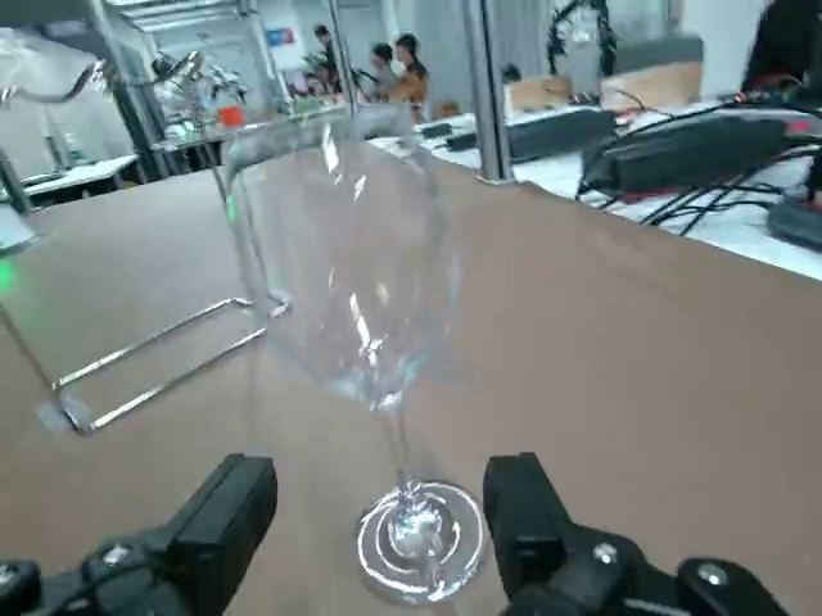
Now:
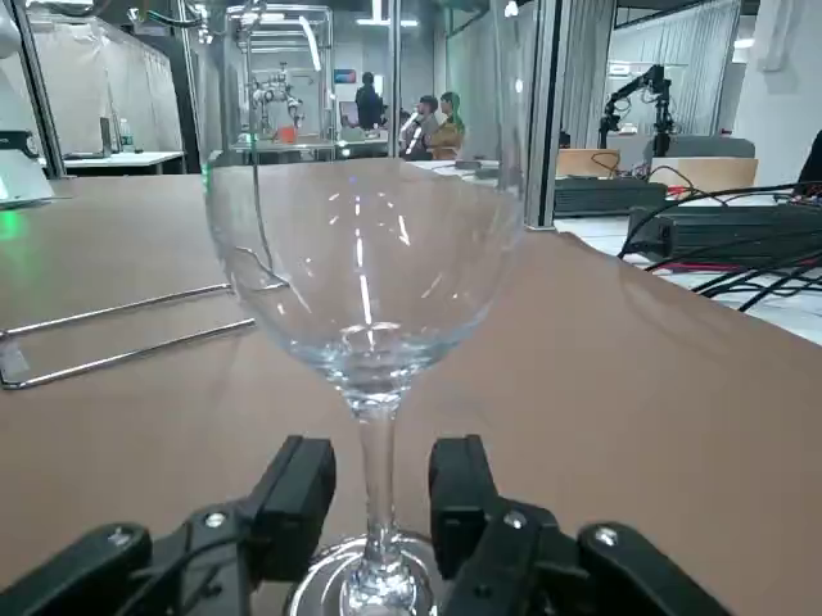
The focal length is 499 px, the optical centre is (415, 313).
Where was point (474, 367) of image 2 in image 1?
[459, 338]
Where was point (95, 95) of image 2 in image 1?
[33, 114]
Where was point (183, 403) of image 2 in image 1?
[226, 419]
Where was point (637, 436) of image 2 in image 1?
[595, 373]
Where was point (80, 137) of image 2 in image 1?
[31, 161]
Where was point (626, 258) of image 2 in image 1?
[582, 199]
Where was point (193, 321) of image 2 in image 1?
[210, 343]
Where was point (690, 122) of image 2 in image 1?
[643, 16]
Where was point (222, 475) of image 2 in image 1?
[277, 471]
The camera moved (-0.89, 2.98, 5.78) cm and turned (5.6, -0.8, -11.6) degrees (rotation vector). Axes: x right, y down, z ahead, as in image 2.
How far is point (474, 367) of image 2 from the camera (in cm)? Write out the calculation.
Match in image 1: (459, 338)
Lens distortion: small
Without the rotation = (459, 338) rotated by (-5.6, 0.8, 11.6) degrees = (456, 396)
Shift in y = 396 − 367 = 29 px
Pixels from centre = 396 − 313 = 83 px
Depth = (focal length × move down − pixels from centre × move ahead) / shift = (499 × 2.98 − 83 × 5.78) / 29 = (1487.02 − 479.74) / 29 = 1007.28 / 29 = 34.7 cm
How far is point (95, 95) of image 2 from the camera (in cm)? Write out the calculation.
Match in image 1: (33, 114)
Lens distortion: small
Without the rotation = (33, 114) rotated by (-5.6, 0.8, 11.6) degrees = (99, 102)
Shift in y = 102 − 95 = 7 px, too small to triangulate
Depth by eye ≈ 378.0 cm
